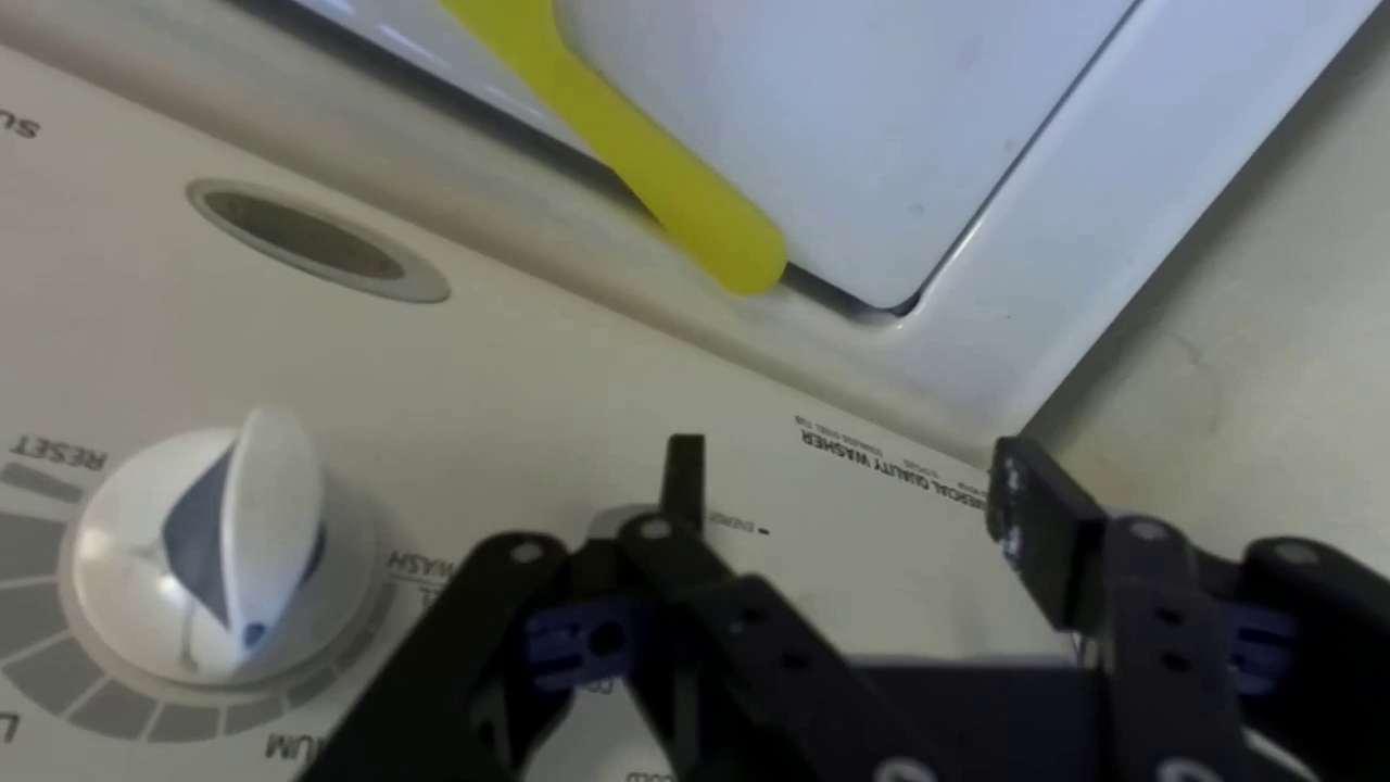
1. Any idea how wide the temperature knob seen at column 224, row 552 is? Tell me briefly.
Just about 36 mm.
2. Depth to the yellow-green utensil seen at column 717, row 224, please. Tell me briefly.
Looks like 224 mm.
